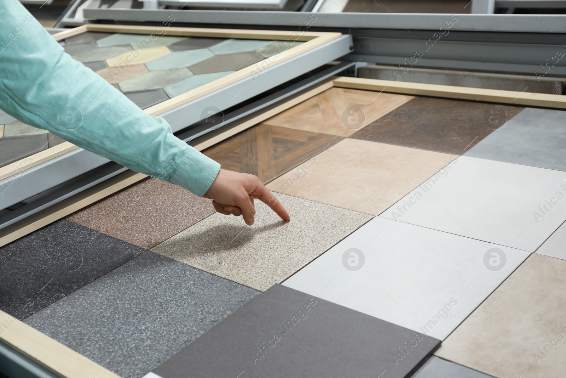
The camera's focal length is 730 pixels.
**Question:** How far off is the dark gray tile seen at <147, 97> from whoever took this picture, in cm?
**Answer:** 178.7 centimeters, roughly.

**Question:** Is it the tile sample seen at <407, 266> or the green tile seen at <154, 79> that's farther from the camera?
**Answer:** The green tile sits farther back.

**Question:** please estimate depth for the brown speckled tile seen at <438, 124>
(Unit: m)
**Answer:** Roughly 1.728 meters from the viewpoint.

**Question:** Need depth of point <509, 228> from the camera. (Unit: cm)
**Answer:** Estimated at 133.1 centimeters.

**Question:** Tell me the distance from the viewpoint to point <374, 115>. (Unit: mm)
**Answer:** That's 1834 millimeters.

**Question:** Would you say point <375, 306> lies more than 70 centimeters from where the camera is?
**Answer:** yep

